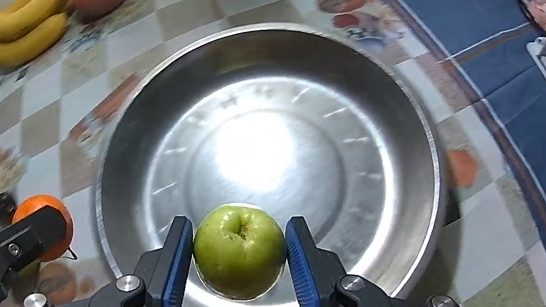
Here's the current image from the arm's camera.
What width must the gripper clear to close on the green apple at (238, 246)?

The green apple at (238, 246) is approximately 34 millimetres in width.

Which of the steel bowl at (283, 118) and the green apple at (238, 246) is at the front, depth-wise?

In the depth comparison of the steel bowl at (283, 118) and the green apple at (238, 246), the closer one is the green apple.

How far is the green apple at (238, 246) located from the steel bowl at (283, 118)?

A string stretched from the green apple at (238, 246) to the steel bowl at (283, 118) would measure 147 millimetres.

